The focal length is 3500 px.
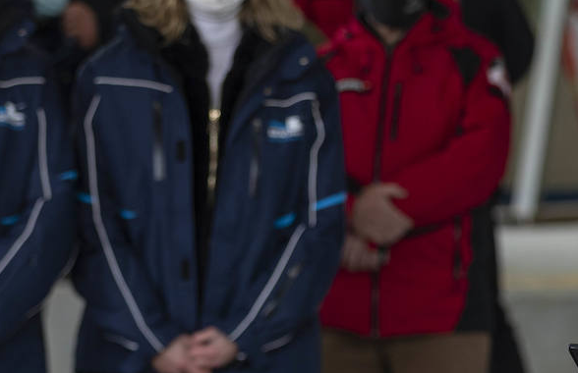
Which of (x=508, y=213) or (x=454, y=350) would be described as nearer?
(x=454, y=350)

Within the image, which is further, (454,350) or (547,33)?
(547,33)

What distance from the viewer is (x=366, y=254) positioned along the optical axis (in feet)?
26.9

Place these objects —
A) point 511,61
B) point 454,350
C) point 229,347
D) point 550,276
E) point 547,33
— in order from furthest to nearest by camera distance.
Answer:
1. point 547,33
2. point 550,276
3. point 511,61
4. point 454,350
5. point 229,347

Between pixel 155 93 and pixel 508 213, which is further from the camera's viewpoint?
pixel 508 213

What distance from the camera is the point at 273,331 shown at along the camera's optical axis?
721 centimetres

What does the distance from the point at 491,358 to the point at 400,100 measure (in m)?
2.73

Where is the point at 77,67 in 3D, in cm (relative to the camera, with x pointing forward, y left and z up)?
(1004, 61, 34)

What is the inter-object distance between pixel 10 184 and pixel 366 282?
1.40 metres

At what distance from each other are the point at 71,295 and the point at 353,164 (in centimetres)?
449

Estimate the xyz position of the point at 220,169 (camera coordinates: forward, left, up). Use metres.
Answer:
(7.34, 0.14, 0.04)

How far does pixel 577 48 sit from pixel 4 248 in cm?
1261

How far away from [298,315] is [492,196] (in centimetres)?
225

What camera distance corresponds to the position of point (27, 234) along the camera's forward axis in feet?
23.3

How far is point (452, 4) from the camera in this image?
879 centimetres

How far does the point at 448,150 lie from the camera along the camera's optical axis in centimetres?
831

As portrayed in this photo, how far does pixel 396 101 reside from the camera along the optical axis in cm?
839

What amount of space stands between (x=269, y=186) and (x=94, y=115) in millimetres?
404

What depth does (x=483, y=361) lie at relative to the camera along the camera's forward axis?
28.2 feet

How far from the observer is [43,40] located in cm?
1013

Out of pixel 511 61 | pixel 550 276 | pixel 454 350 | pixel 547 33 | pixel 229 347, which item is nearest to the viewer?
pixel 229 347

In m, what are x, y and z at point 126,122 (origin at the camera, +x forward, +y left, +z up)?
(7.36, 0.34, 0.14)

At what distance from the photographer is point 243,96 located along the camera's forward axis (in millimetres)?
7342
